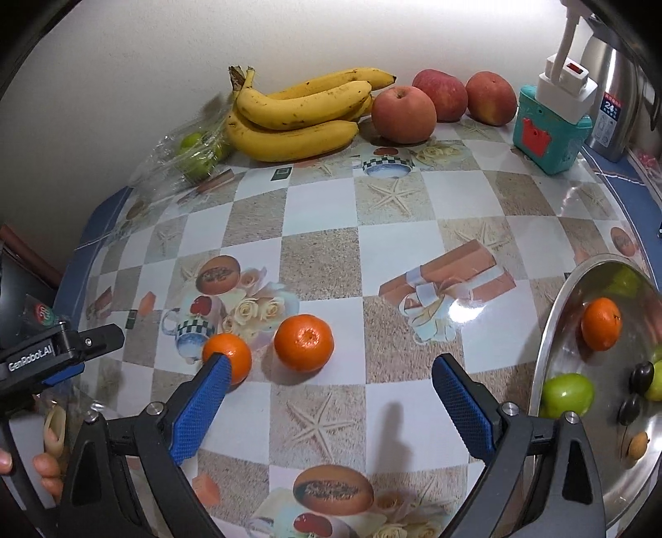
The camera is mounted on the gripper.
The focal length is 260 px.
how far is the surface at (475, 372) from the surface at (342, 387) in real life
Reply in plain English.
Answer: Around 89 mm.
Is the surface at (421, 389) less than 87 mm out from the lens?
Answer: no
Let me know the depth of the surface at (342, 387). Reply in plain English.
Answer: Looks like 156 mm.
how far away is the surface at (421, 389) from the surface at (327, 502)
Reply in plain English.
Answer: Approximately 99 mm.
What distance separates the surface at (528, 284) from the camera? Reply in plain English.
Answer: Close to 150 mm.
